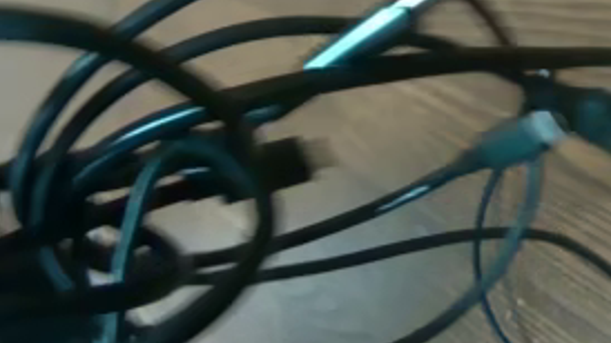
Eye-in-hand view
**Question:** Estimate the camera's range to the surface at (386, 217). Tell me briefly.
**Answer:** Estimated at 43.2 cm.

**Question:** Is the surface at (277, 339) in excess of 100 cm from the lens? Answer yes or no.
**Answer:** No

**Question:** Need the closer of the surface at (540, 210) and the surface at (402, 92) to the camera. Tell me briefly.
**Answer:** The surface at (540, 210), by the look of it.

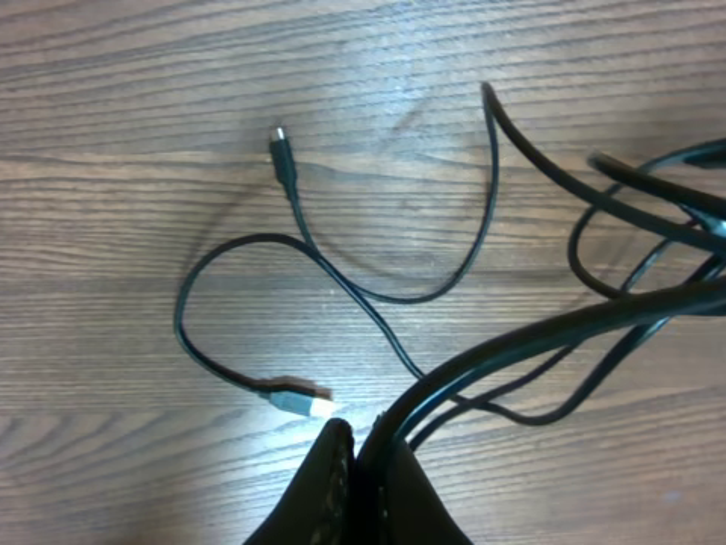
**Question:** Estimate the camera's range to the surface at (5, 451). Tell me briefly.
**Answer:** Estimated at 31.9 cm.

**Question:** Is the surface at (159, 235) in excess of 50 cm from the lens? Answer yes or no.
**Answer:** No

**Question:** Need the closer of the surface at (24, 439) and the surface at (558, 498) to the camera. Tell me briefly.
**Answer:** The surface at (24, 439), by the look of it.

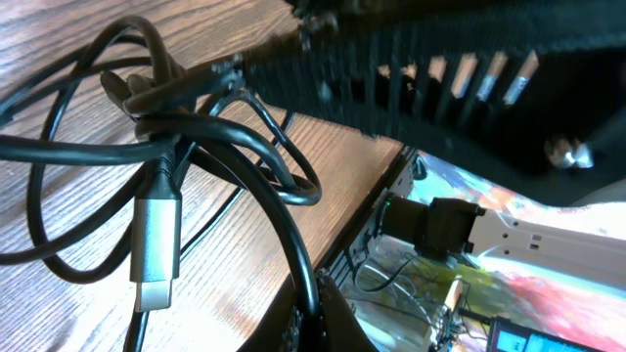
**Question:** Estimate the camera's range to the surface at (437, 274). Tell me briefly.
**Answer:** Estimated at 150.6 cm.

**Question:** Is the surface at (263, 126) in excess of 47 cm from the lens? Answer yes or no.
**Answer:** No

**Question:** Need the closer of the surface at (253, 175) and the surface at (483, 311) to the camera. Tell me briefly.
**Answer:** The surface at (253, 175), by the look of it.

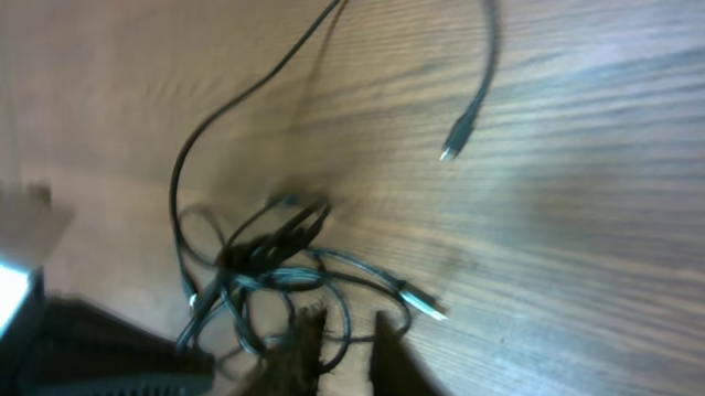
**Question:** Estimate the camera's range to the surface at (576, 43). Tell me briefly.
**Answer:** Estimated at 20.5 cm.

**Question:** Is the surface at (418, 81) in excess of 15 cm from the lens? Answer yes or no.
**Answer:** Yes

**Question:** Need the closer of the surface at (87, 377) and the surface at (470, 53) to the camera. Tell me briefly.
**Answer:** The surface at (87, 377), by the look of it.

